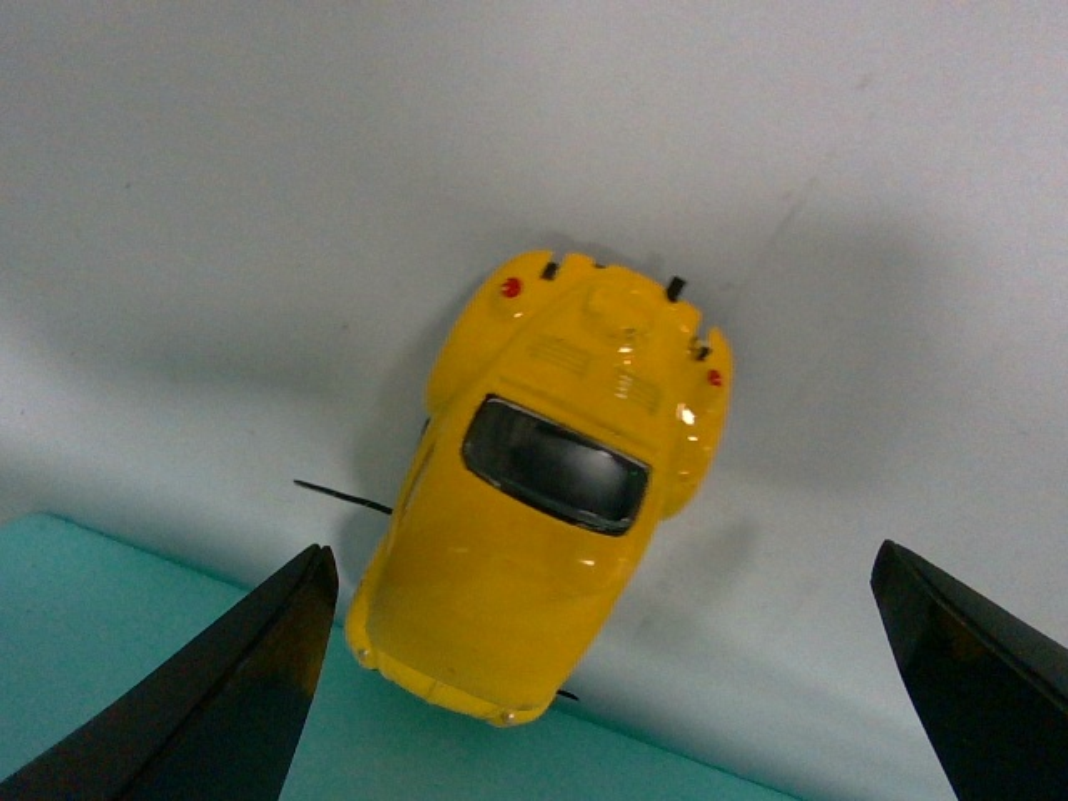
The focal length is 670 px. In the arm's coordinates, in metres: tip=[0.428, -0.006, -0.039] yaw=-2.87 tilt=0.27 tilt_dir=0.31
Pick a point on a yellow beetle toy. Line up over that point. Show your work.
Yellow beetle toy: at (551, 503)
Spot straight below the gripper: (591, 550)
Offset right in the picture: about -0.005 m
Offset up in the picture: about 0.013 m
Picture right, in the arm's axes = (cos(yaw), sin(yaw)) = (cos(-2.87), sin(-2.87)) = (-0.963, -0.268)
Picture up, in the arm's axes = (-sin(yaw), cos(yaw)) = (0.268, -0.963)
Move = offset right * picture right + offset up * picture up = -0.005 * (-0.963, -0.268) + 0.013 * (0.268, -0.963) = (0.008, -0.011) m
Target = tip + move = (0.428, -0.006) + (0.008, -0.011) = (0.436, -0.017) m
Distance to move = sqrt(0.008^2 + (-0.011)^2) = 0.014 m
Already lined up (within 0.02 m)? 0.014 < 0.02, so yes
